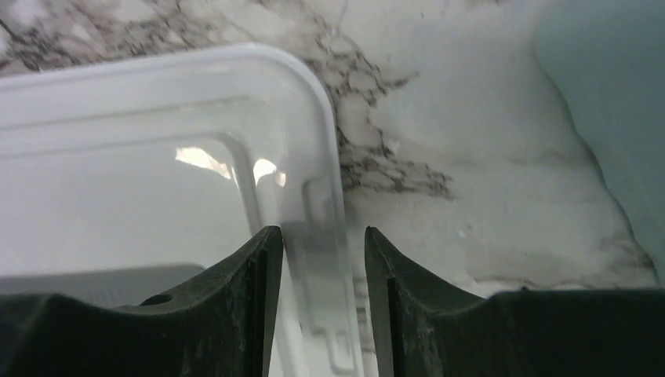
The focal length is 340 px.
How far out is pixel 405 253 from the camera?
0.169m

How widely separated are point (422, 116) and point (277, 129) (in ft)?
0.205

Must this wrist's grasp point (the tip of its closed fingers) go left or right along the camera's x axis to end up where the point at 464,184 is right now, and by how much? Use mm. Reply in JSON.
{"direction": "right", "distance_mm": 65}

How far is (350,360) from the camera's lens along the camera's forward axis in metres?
0.190

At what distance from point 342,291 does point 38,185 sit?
0.160 metres

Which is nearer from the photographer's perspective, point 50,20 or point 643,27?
point 643,27

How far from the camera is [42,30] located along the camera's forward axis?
0.146 metres

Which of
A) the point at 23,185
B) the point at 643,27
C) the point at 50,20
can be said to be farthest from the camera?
the point at 23,185

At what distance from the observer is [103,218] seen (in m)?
0.168

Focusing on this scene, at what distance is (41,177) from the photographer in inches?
6.46

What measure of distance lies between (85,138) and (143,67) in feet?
0.148

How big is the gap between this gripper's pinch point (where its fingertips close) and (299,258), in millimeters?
27

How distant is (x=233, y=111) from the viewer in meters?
0.147

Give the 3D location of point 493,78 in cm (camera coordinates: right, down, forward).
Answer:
(6.5, -4.6, 13.9)

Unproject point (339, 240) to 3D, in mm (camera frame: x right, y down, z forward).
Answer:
(3, 24, 163)

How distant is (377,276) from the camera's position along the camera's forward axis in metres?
0.103

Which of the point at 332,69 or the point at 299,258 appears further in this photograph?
the point at 299,258

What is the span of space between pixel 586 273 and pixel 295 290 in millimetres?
145

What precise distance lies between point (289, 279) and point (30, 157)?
0.451 feet

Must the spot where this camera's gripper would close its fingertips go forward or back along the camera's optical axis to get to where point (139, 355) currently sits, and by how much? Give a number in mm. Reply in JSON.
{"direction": "back", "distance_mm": 101}

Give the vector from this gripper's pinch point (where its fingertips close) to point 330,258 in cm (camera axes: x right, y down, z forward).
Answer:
(0.3, 1.4, 1.8)

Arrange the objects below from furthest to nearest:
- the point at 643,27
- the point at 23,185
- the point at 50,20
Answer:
the point at 23,185 > the point at 50,20 > the point at 643,27

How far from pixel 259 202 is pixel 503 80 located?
11.8 centimetres

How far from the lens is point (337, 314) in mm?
179

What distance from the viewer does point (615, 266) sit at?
0.163 meters

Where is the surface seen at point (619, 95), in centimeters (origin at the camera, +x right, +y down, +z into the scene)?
(11.2, -3.7, 13.2)
